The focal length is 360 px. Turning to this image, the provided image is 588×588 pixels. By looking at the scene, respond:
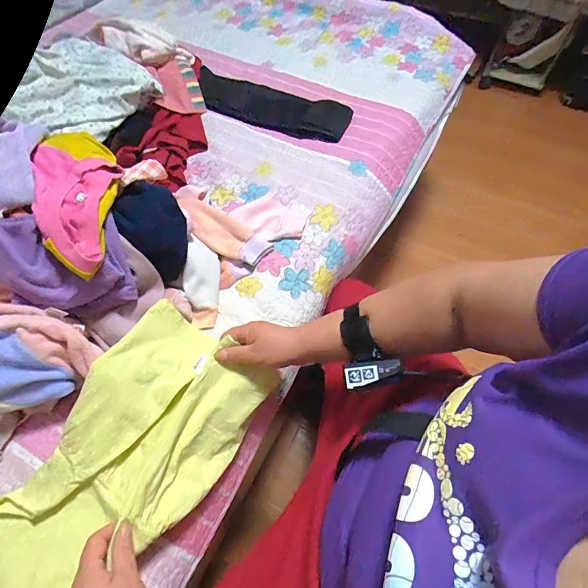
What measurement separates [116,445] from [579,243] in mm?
1732

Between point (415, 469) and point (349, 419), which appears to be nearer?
point (415, 469)

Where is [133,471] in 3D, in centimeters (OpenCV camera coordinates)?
(-20.7, 23.0, 46.6)

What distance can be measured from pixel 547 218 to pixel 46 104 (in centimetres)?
156.8

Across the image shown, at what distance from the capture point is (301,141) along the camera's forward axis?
0.818m

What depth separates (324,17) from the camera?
3.137 ft

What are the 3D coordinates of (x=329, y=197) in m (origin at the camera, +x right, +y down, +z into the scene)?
(0.073, -0.197, 0.733)

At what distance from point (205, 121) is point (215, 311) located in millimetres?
496

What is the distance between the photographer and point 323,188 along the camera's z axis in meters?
0.744

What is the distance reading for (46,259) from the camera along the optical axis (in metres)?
0.488

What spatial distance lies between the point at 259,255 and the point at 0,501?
18.96 inches

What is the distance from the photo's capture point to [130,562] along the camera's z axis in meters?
0.374

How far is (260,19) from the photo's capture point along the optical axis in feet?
3.285

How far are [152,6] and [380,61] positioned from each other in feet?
2.445

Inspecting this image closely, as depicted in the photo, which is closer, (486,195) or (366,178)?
(366,178)

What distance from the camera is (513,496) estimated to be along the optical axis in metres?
0.212

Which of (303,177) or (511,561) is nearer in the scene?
(511,561)

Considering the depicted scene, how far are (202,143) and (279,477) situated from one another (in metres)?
0.867

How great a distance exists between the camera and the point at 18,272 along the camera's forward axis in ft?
1.572

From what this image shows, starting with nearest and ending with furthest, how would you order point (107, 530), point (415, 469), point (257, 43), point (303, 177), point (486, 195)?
1. point (415, 469)
2. point (107, 530)
3. point (303, 177)
4. point (257, 43)
5. point (486, 195)

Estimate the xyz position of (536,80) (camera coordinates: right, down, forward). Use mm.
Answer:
(907, -798, 1349)

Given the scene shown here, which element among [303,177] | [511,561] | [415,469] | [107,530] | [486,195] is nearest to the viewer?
[511,561]

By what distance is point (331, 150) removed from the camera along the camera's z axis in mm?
804
